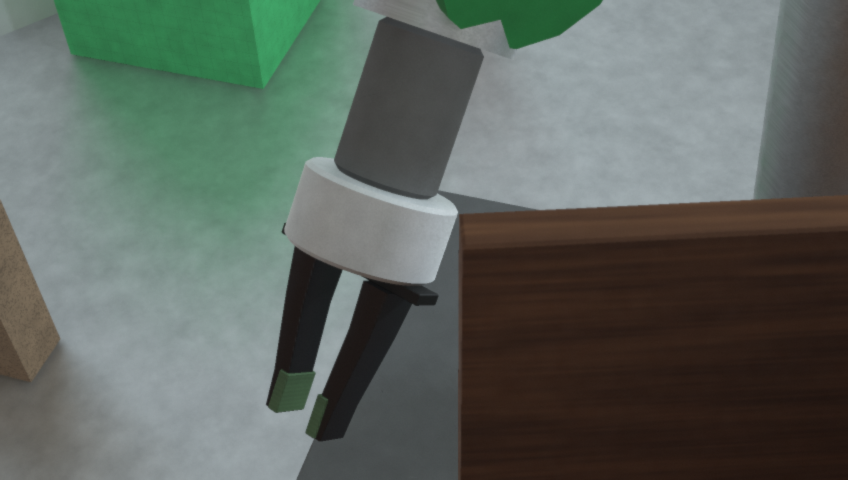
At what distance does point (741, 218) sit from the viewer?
11.80 inches

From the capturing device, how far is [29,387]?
6.406 ft

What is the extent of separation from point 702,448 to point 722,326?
2.71 inches

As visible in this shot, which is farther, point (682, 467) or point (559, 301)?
point (682, 467)

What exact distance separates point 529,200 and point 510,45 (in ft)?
5.840

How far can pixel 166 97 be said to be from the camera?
2.525 meters

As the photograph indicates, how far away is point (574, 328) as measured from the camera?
0.323 meters

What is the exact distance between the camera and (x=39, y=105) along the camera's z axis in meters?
2.515

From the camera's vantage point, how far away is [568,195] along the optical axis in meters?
2.269

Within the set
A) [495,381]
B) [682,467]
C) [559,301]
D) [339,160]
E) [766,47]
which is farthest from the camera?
[766,47]

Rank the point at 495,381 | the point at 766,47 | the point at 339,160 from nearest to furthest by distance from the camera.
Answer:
the point at 495,381
the point at 339,160
the point at 766,47

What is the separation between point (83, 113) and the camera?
8.172 ft

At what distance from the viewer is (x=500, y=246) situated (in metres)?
0.295

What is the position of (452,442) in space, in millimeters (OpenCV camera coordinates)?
(21, 153, 804)

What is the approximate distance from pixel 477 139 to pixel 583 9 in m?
1.906

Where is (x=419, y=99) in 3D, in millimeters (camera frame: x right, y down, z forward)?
(-2, -64, 488)

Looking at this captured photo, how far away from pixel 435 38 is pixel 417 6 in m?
0.020

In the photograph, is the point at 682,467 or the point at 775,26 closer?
the point at 682,467

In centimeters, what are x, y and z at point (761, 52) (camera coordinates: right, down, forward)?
(82.1, -45.6, 259.7)

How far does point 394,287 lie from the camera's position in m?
0.506

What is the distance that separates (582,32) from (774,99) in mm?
2150

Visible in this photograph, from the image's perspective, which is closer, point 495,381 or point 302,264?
point 495,381

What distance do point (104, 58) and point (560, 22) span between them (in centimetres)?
231.3
